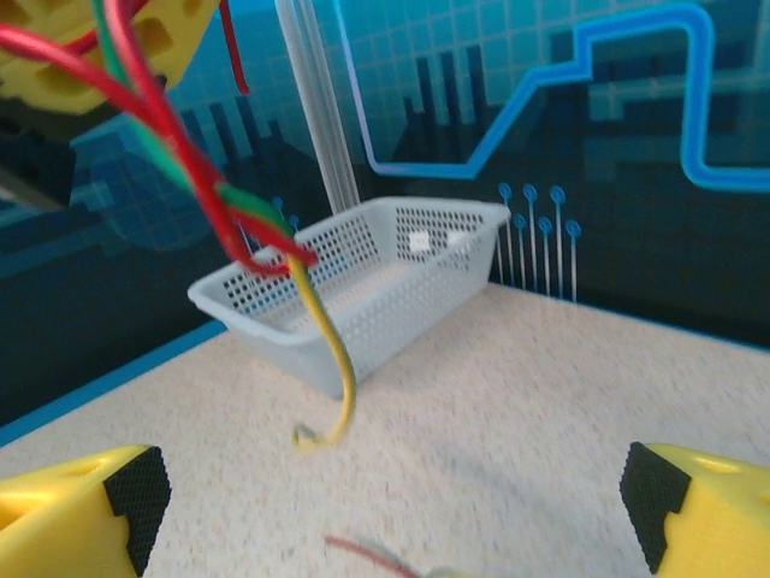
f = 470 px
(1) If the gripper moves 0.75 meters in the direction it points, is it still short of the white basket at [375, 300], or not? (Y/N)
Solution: N.
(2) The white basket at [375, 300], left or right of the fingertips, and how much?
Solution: 1.3 centimeters left, more or less.
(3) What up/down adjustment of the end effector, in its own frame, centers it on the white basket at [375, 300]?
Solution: It's 13.0 centimeters down in the gripper's frame.
